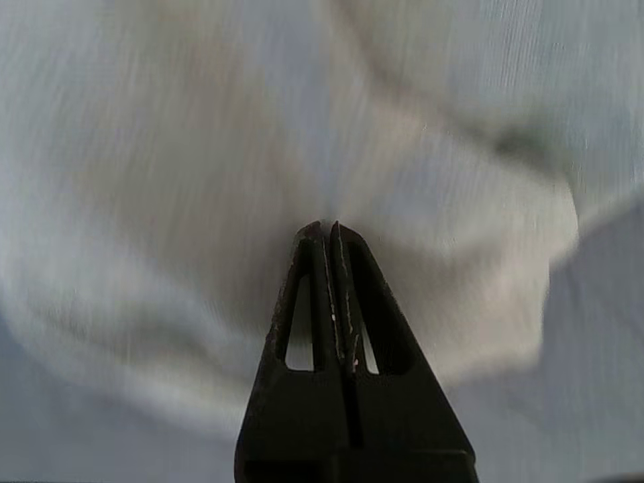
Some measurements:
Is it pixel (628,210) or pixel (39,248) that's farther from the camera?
pixel (628,210)

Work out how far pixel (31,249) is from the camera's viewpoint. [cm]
14.7

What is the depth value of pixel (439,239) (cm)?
15.5

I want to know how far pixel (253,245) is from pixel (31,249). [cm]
8.0

